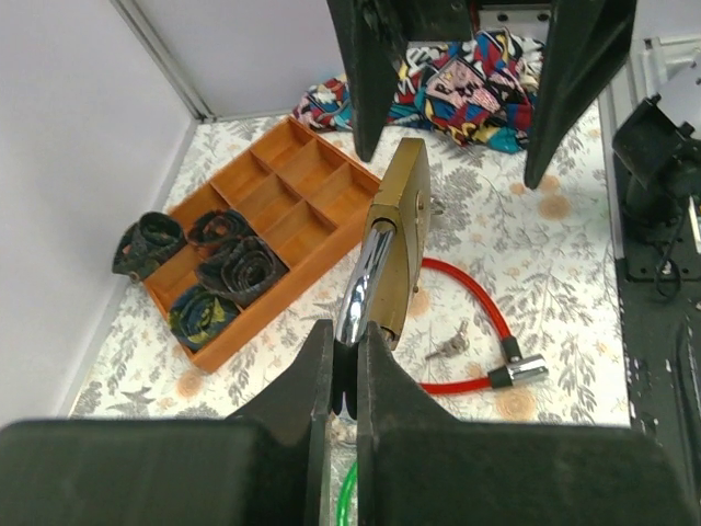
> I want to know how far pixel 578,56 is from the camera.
Around 18.1 centimeters
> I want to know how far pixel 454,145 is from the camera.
Around 71.1 centimeters
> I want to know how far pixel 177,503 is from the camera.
Around 3.1 centimeters
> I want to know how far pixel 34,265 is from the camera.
Around 65.1 centimeters
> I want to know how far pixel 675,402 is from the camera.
Around 45.2 centimeters
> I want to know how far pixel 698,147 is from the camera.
Around 43.2 centimeters
